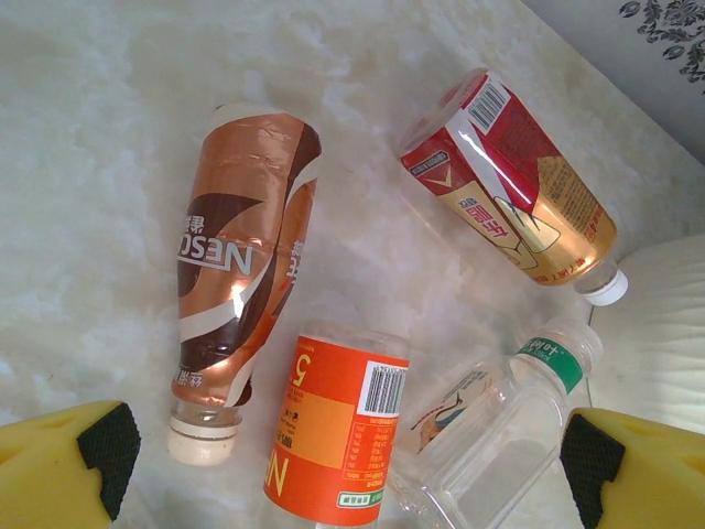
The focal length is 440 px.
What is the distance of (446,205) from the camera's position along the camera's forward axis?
290 mm

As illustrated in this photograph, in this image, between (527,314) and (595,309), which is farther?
(595,309)

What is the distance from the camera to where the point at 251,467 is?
0.754 ft

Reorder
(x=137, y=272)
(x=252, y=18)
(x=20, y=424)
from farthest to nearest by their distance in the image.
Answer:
(x=252, y=18) → (x=137, y=272) → (x=20, y=424)

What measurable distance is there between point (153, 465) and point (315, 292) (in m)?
0.122

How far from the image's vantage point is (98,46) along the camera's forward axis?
0.746ft

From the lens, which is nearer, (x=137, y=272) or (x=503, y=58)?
(x=137, y=272)

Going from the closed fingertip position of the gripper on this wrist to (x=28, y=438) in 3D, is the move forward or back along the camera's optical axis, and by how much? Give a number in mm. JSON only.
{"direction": "back", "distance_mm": 21}

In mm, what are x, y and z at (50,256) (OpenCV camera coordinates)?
(-142, -6, 206)

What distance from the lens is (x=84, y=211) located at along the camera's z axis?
215 millimetres

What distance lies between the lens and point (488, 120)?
242mm

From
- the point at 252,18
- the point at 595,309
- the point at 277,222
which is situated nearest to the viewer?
the point at 277,222

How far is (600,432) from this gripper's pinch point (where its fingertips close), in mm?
49

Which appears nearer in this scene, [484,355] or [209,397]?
[209,397]

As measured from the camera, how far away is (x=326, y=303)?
25.9 cm

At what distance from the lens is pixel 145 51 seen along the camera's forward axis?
0.237 m

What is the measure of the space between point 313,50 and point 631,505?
0.928ft

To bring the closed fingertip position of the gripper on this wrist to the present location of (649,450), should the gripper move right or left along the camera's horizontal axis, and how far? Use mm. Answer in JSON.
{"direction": "right", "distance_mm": 49}

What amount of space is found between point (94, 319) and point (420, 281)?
19.0 centimetres

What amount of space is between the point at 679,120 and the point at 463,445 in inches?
16.10

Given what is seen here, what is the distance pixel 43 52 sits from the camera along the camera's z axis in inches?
8.53

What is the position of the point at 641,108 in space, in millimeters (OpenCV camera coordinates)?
(292, -157, 421)

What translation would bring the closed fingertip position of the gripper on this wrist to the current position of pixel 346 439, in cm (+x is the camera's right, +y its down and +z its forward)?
(0.0, 4.1, 9.7)

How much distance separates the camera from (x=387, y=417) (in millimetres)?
200

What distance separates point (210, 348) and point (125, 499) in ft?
0.293

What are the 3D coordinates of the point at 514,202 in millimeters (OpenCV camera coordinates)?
(100, -39, 255)

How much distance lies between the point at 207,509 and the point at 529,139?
26.9 cm
